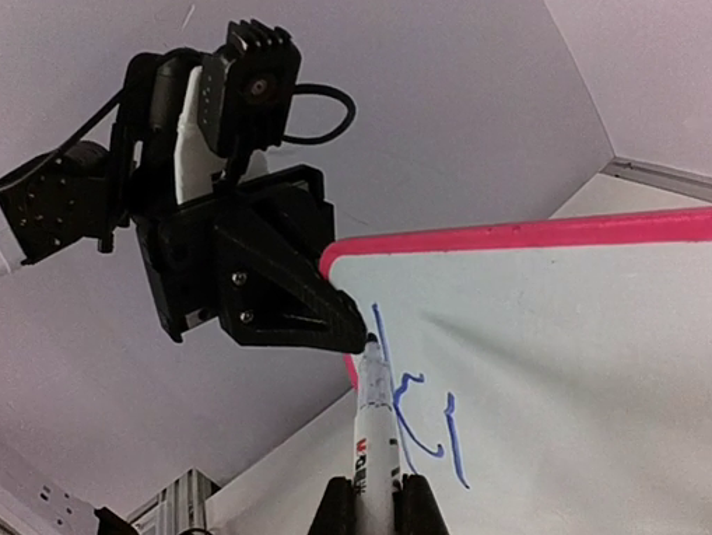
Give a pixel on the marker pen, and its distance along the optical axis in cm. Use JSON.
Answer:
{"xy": [374, 425], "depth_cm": 10.7}

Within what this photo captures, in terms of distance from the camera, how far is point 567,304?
0.351 ft

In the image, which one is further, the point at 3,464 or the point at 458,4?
the point at 458,4

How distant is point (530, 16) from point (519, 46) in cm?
4.9

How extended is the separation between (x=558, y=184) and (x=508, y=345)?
22.71 inches

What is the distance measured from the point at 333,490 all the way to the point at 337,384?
55.0 cm

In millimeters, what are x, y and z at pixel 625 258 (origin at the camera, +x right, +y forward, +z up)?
(57, 90, 2)

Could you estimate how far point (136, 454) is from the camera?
0.571 metres

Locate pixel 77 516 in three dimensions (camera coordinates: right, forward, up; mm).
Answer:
(-269, 370, -239)

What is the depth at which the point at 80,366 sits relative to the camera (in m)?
0.512

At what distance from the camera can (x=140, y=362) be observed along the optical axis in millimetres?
534

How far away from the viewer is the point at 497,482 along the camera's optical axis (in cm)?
15.2

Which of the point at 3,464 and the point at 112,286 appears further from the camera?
the point at 112,286

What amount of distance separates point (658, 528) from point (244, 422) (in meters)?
0.561

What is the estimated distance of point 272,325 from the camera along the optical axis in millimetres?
216

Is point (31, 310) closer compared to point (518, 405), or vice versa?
point (518, 405)

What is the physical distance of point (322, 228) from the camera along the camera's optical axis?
0.697 feet

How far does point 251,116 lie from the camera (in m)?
0.188
